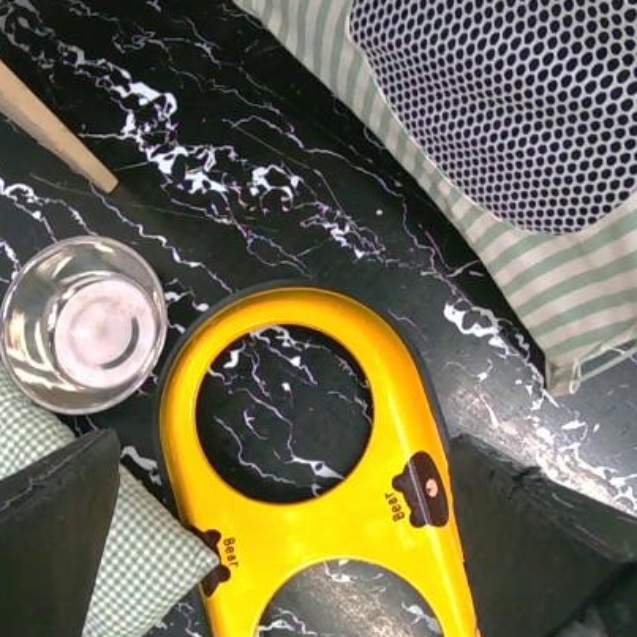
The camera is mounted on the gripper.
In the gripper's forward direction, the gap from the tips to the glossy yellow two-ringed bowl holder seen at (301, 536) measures 101 millimetres.
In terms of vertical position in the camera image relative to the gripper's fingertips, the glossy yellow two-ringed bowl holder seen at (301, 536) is further down.
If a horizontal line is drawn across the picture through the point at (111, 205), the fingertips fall below it.
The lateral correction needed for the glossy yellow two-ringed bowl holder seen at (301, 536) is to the right.
